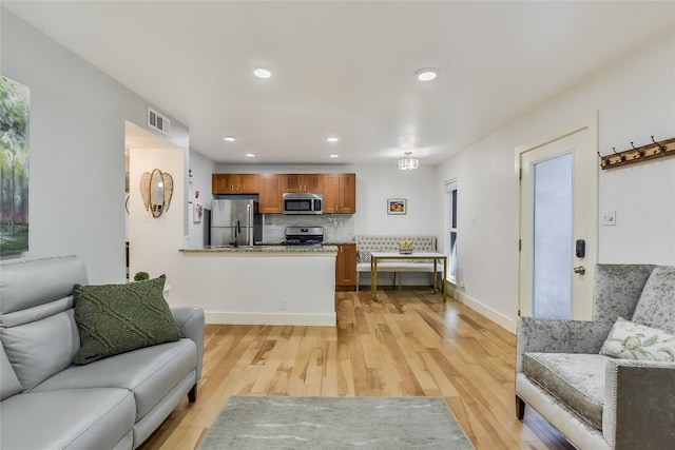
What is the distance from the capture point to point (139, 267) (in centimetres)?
386

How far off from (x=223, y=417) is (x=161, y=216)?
8.87 feet

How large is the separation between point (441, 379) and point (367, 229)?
4.21m

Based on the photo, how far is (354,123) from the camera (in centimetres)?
376

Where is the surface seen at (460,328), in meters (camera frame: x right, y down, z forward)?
(1.47, 1.24, 3.83)

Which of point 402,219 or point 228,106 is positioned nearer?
point 228,106

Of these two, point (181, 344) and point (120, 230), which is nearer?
point (181, 344)

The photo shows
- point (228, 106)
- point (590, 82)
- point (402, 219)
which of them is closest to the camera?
point (590, 82)

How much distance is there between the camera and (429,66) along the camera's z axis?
239 centimetres

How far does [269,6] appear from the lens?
1.75 metres

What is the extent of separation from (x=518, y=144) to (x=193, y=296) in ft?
13.7

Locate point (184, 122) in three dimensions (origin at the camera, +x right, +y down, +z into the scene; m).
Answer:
(-1.82, -1.22, 3.81)

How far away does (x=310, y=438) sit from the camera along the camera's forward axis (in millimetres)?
1805

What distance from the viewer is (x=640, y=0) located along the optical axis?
1.70m

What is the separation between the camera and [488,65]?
238cm

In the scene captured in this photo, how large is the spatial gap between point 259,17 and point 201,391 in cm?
251

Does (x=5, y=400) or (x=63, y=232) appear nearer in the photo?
(x=5, y=400)

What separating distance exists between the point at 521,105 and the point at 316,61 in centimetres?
215

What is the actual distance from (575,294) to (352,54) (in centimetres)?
267

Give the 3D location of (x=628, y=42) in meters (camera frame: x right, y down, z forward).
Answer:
(1.89, -1.19, 2.08)

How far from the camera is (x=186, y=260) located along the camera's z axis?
3.91m

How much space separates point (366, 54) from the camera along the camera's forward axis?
7.29 feet

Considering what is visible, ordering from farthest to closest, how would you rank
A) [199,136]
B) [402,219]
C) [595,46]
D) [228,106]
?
[402,219] > [199,136] > [228,106] > [595,46]
